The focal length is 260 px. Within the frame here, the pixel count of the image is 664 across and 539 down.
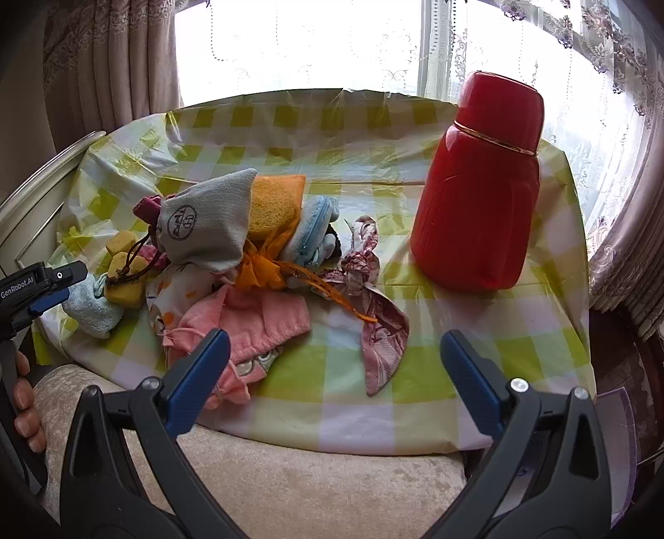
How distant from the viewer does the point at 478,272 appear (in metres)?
0.23

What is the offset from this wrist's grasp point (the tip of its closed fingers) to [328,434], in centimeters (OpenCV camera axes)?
(-0.6, 9.9, 3.2)

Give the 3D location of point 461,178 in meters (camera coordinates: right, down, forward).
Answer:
(0.114, -0.072, 0.204)

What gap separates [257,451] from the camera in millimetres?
132

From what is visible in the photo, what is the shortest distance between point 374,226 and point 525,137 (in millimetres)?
189

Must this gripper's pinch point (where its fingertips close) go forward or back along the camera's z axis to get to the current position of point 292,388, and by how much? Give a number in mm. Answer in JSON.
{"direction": "forward", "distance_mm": 62}

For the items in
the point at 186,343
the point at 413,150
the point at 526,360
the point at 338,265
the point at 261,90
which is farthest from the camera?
the point at 261,90

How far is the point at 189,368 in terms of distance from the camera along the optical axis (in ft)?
0.25

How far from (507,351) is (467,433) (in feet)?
0.32

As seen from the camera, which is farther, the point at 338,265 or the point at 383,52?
the point at 383,52

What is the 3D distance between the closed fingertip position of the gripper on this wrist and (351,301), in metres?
0.12

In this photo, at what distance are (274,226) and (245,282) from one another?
66mm

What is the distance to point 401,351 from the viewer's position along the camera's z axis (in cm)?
21.5

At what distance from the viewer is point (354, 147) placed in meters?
0.52

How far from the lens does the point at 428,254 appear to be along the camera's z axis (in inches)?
10.51

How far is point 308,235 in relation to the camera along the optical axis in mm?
238

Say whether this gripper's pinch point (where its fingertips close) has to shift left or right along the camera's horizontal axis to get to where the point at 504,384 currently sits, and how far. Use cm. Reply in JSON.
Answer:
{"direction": "right", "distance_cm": 5.7}

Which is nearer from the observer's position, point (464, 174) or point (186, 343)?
point (186, 343)

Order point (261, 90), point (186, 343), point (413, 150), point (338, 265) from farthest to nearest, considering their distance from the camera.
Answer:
1. point (261, 90)
2. point (413, 150)
3. point (338, 265)
4. point (186, 343)

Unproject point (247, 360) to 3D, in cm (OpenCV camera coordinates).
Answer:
(-7.3, 8.4, 19.0)

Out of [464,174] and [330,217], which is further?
[330,217]

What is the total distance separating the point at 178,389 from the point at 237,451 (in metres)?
0.10

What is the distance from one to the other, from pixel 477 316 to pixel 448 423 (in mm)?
122

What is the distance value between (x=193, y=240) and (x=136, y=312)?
5.90 inches

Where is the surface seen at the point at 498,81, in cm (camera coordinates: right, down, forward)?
(14.2, -15.4, 14.8)

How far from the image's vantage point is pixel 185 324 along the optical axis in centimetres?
18.0

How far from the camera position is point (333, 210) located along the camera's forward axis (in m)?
0.28
